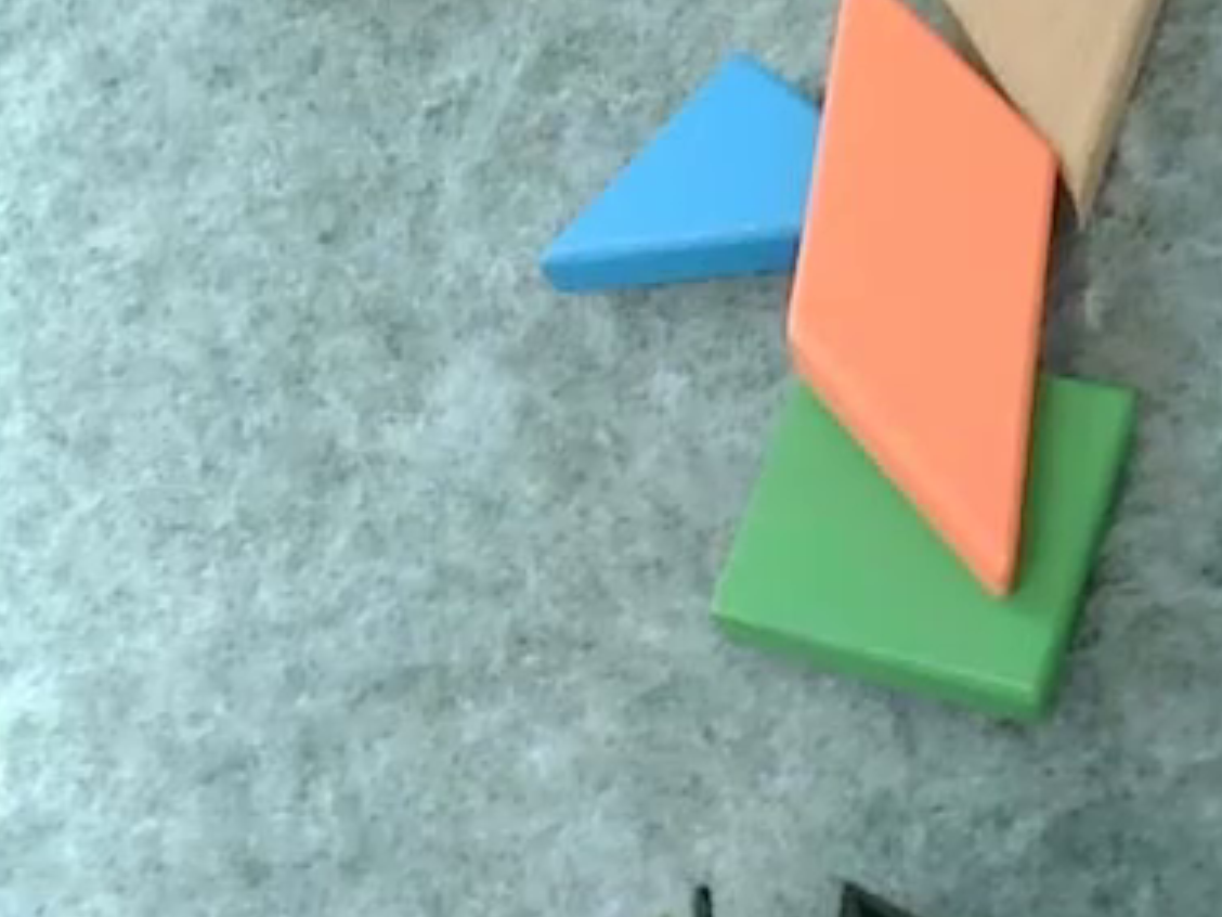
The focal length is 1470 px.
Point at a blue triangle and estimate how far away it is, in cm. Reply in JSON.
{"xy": [690, 193], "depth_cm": 15.0}
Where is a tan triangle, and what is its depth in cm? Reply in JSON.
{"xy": [1077, 8], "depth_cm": 15.1}
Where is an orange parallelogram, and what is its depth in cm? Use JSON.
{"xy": [927, 265], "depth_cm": 14.1}
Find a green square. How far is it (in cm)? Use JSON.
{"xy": [882, 593], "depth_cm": 13.6}
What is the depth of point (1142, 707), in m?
0.136
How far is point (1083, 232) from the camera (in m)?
0.145
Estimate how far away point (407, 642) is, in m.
0.146
